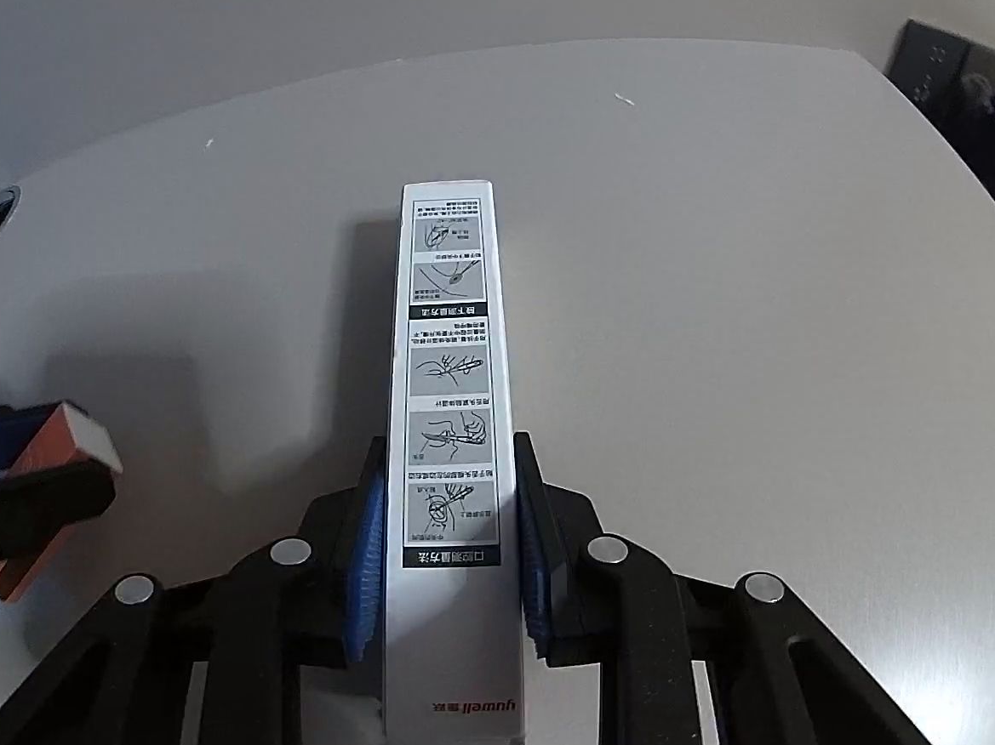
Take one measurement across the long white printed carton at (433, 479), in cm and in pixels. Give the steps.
Physical span ≈ 2.6 cm
Edge pixels: (387, 479), (515, 479)
Apparent span = 515 - 387 = 128 px
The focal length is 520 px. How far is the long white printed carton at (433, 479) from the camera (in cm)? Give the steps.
Distance from the camera = focal length × physical span / apparent span = 520 × 2.6 / 128 = 10.6 cm
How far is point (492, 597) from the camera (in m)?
0.088
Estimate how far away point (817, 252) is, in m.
0.156
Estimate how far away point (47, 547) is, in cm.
9.5
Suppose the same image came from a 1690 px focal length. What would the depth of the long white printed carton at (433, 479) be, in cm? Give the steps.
Distance from the camera = focal length × physical span / apparent span = 1690 × 2.6 / 128 = 34.3 cm
